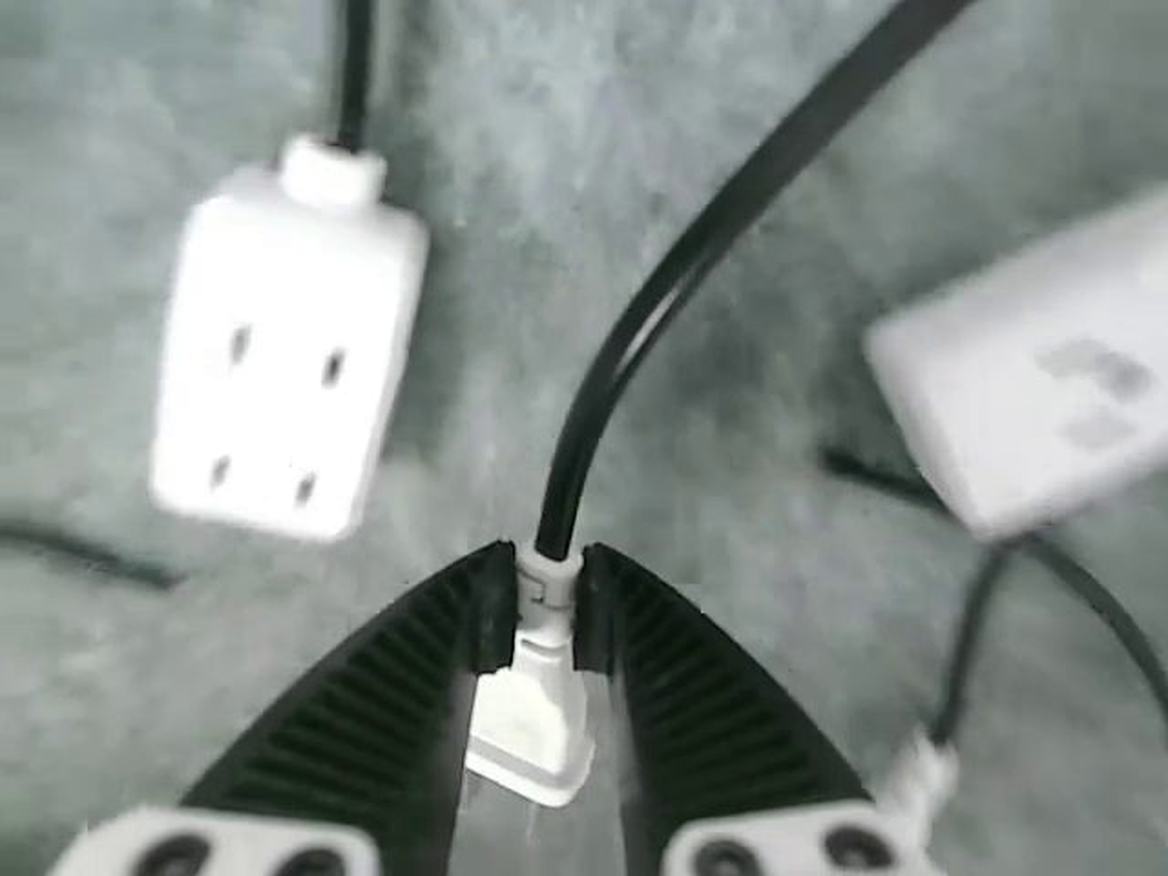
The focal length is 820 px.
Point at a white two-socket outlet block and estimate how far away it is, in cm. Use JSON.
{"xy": [298, 278], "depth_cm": 10.4}
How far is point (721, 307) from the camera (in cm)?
12.6
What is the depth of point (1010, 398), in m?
0.108
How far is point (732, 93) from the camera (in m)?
0.109
